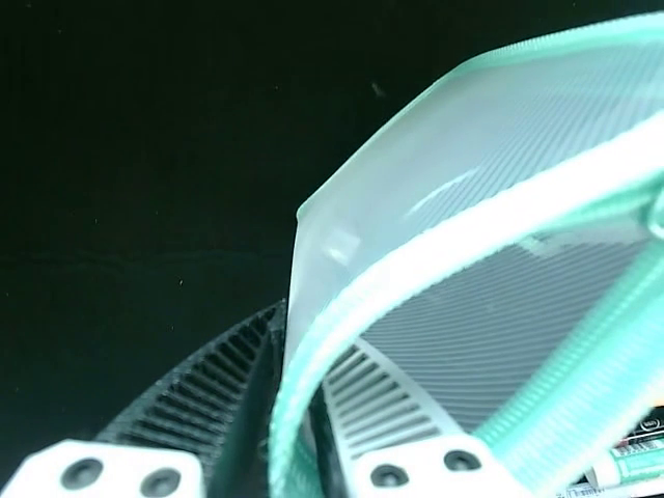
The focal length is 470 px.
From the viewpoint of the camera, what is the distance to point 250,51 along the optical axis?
262 millimetres

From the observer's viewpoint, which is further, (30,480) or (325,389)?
(325,389)

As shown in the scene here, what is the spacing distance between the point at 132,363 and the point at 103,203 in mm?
96

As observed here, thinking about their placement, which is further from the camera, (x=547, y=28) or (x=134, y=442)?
(x=547, y=28)

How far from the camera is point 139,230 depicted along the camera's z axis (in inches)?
10.80

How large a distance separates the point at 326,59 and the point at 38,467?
0.774ft

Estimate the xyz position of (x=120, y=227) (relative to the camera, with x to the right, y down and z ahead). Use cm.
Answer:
(-12.3, -1.0, 27.5)

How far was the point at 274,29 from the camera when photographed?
260 millimetres

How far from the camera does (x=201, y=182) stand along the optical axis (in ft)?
0.885

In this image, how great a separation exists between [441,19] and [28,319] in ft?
0.970

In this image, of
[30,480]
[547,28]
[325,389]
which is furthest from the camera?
[547,28]

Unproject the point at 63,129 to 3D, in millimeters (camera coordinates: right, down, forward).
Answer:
(-156, -67, 274)

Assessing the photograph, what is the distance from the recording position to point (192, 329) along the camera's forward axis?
27.6 centimetres

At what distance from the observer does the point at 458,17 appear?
25.3 cm

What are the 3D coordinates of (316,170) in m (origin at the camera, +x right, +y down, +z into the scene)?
(-0.009, -0.042, 0.265)

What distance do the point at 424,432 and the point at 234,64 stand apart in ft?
0.768

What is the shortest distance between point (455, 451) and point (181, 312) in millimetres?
226

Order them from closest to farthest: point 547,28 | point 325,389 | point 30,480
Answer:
point 30,480 → point 325,389 → point 547,28

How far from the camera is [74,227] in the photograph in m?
0.278

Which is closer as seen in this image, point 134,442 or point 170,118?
point 134,442

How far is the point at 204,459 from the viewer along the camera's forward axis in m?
0.080

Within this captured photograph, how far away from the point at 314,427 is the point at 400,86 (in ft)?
0.678

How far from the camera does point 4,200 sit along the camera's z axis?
28.0cm
